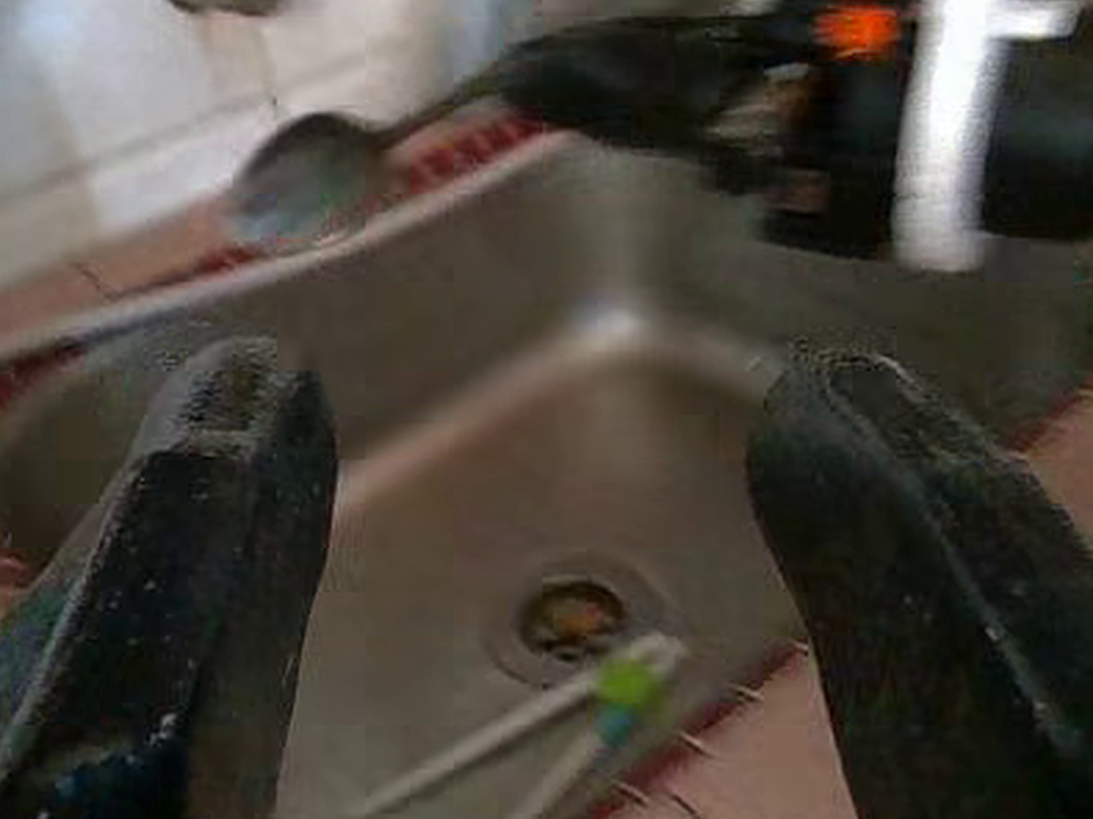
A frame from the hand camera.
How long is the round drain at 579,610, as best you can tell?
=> 80 millimetres
